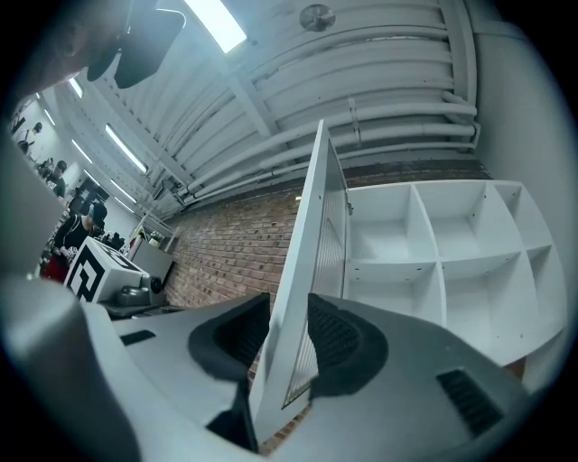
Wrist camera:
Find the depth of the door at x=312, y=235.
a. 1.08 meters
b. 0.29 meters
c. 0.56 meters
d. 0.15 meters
d. 0.15 meters

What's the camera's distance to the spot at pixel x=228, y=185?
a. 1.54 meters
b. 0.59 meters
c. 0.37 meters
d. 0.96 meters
a. 1.54 meters

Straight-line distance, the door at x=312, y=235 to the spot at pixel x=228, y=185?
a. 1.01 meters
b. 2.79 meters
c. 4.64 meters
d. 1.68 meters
d. 1.68 meters

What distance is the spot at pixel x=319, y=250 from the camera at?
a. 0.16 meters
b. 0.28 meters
a. 0.16 meters

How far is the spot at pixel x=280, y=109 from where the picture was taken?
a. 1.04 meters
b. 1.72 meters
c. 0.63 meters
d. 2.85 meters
a. 1.04 meters

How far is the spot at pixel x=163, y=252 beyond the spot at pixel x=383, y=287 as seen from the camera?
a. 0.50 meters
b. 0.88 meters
b. 0.88 meters

